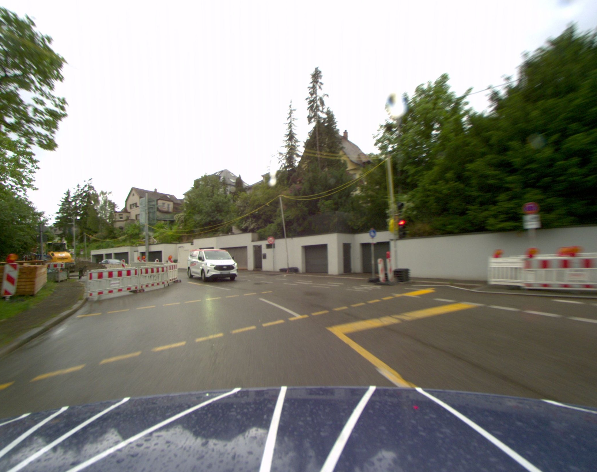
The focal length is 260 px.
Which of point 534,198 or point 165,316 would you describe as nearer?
point 165,316

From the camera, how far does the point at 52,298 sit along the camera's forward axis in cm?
939

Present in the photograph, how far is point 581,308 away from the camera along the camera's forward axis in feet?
22.6

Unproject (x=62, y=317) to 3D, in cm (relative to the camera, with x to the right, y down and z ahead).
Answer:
(-623, 215, 641)

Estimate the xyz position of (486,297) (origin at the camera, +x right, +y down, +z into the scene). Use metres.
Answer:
(5.86, 1.94, 8.44)

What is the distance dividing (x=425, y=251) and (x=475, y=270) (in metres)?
2.23

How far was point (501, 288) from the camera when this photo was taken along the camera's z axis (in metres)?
9.08

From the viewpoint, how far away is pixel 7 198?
12730mm

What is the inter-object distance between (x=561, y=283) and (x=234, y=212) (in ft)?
93.1

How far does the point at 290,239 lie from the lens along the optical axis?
20891 millimetres

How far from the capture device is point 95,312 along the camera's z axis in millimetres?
7490

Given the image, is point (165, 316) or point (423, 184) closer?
point (165, 316)

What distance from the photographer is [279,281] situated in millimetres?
15245

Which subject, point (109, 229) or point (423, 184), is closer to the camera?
point (423, 184)

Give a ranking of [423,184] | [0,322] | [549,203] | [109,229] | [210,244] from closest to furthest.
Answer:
[0,322] → [549,203] → [423,184] → [210,244] → [109,229]

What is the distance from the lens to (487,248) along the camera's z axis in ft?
38.0

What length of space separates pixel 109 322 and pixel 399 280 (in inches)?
429

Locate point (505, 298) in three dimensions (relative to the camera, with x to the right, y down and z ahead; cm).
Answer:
(618, 190, 814)

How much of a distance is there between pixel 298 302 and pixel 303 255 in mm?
11618

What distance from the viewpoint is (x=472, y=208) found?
12.2 metres

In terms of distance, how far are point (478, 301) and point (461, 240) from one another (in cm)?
502

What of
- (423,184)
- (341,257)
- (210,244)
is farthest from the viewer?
(210,244)

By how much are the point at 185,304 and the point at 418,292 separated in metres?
8.50
